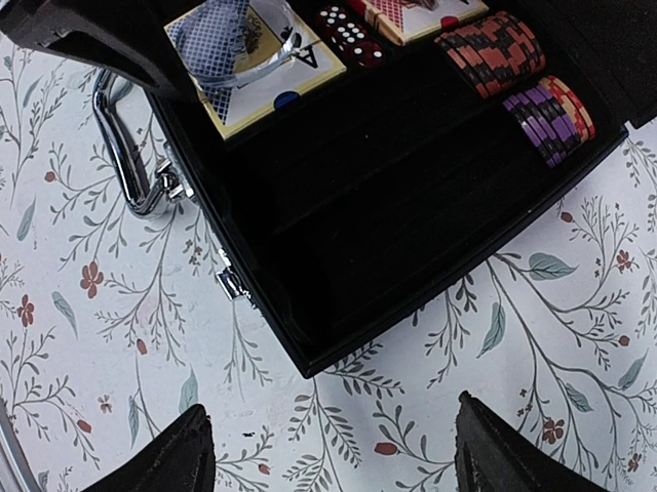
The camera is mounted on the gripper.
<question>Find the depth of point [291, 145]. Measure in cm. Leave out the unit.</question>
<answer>15.3</answer>
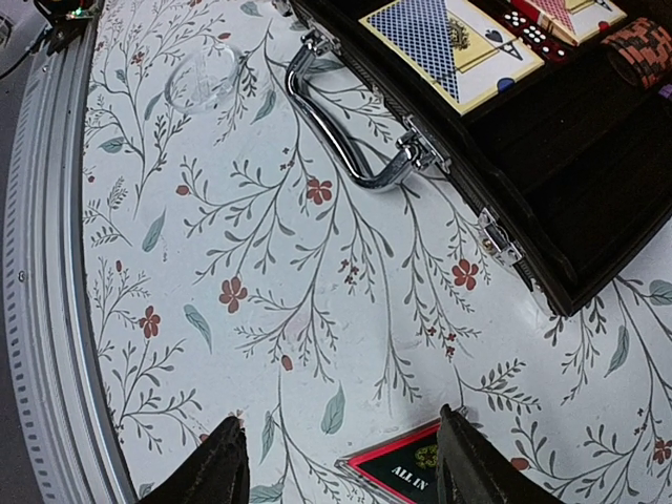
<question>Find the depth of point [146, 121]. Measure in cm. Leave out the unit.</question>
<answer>23.6</answer>
